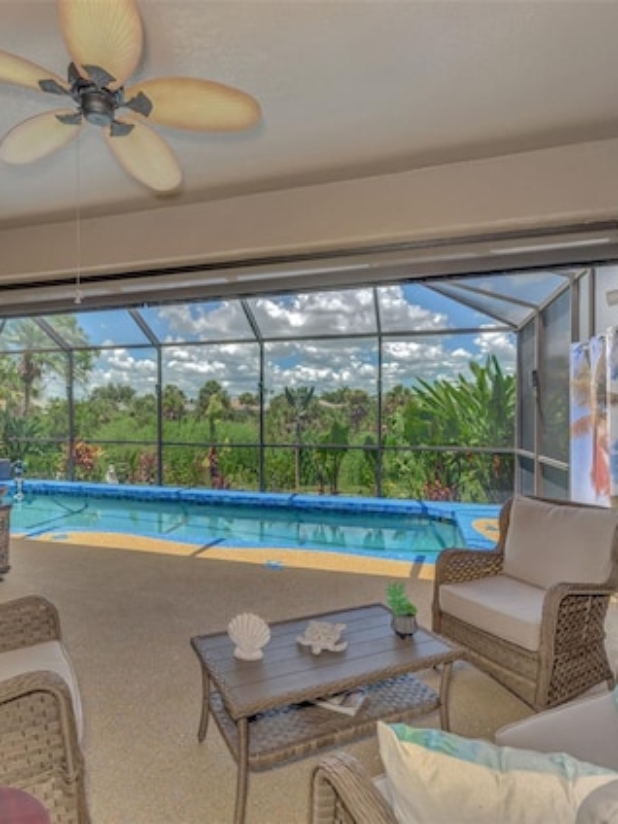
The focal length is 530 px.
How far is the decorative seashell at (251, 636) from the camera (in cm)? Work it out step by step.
Endpoints: (248, 612), (248, 661)
True size ≈ 18.4 cm
Size in the image = 661 − 612 = 49 px
Depth = focal length × true size ÷ size in the image = 530 × 18.4 ÷ 49 = 199.0 cm
